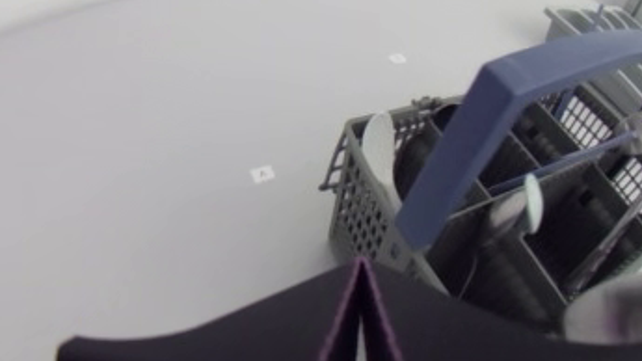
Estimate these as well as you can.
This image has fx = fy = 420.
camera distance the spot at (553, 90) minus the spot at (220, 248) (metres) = -0.180
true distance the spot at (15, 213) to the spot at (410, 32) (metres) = 0.498
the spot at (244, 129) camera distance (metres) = 0.380
